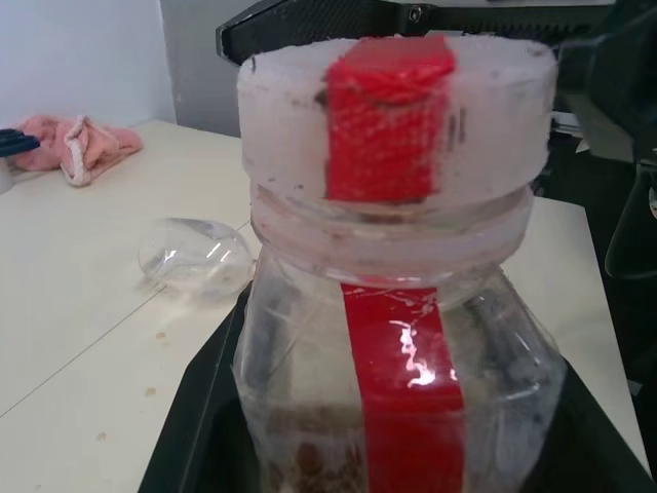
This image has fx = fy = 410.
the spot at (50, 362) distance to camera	0.276 m
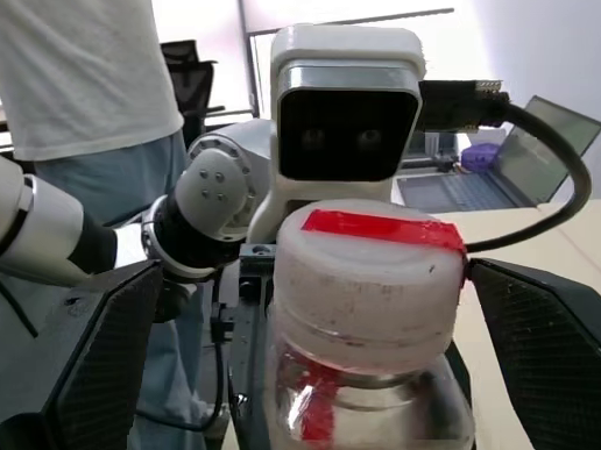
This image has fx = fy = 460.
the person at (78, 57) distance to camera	0.832 m
